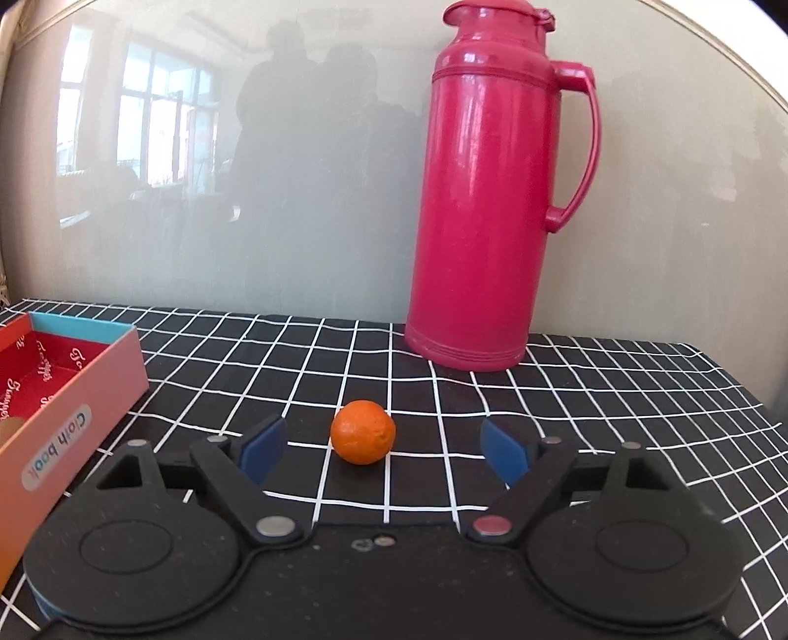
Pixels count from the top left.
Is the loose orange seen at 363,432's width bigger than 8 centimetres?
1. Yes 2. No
2. No
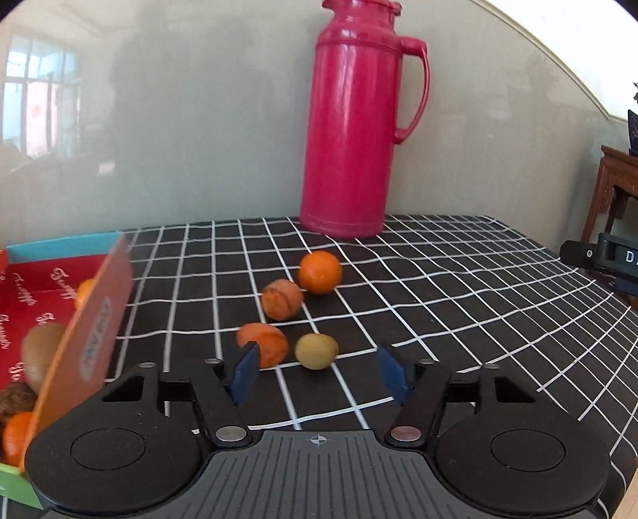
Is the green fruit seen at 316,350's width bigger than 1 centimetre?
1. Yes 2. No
1. Yes
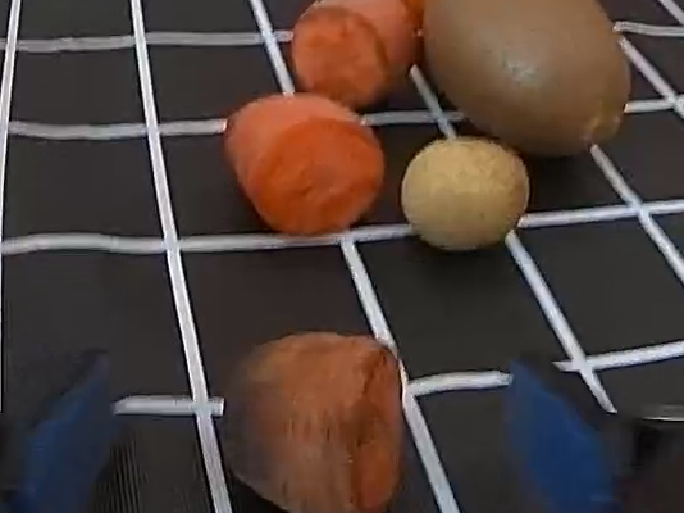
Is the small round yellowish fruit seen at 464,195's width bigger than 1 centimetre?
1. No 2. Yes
2. Yes
